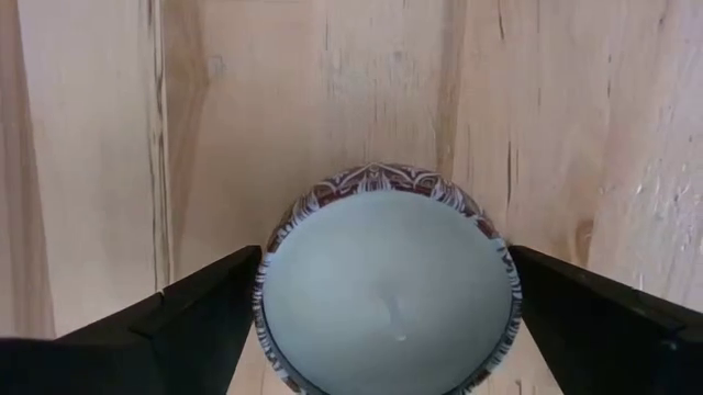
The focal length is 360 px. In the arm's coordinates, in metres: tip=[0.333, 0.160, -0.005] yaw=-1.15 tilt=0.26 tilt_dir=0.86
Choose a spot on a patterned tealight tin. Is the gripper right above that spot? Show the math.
Patterned tealight tin: at (385, 292)
Where the gripper would land: (392, 258)
Offset right in the image ~ -0.002 m
Offset up in the image ~ -0.002 m
Image right, in the arm's axes = (cos(yaw), sin(yaw)) = (cos(-1.15), sin(-1.15)) = (0.408, -0.913)
Image up, in the arm's axes = (-sin(yaw), cos(yaw)) = (0.913, 0.408)
Move = offset right * image right + offset up * image up = -0.002 * (0.408, -0.913) + (-0.002) * (0.913, 0.408) = (-0.003, 0.001) m
New position = tip + move = (0.333, 0.160) + (-0.003, 0.001) = (0.330, 0.161) m
Length of the move = sqrt((-0.003)**2 + 0.001**2) = 0.003 m
Lined up (within 0.02 m)? 0.003 < 0.02, so yes
